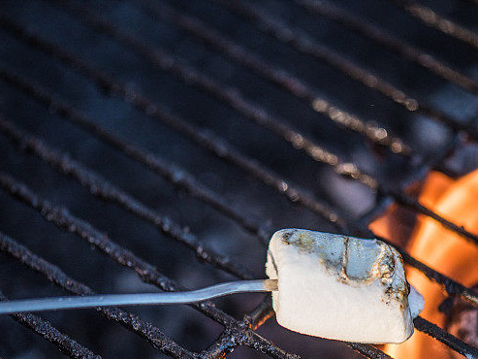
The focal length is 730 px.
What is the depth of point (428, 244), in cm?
23.1
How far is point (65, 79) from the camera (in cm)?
26.6
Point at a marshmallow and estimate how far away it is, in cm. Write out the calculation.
Position in the image: (341, 287)
Endpoints: (268, 260), (415, 314)
Size in pixels = sqrt((415 - 268)**2 + (314 - 260)**2) = 157 px
Physical size ~ 3.9 cm
Distance = focal length * physical size / size in pixels = 730 * 3.9 / 157 = 18.1 cm
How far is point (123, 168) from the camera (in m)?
0.253
